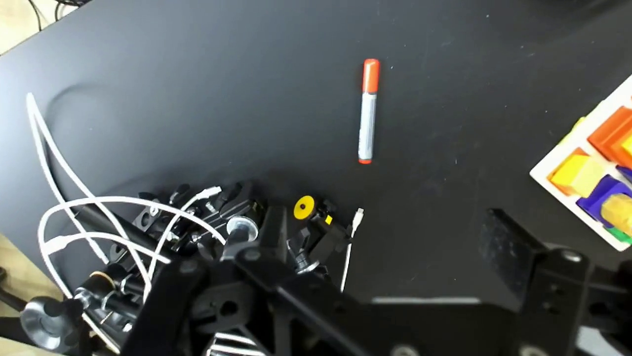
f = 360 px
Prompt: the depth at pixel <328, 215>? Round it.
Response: Around 20 inches

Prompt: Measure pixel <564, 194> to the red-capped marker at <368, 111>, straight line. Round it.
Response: Around 12 inches

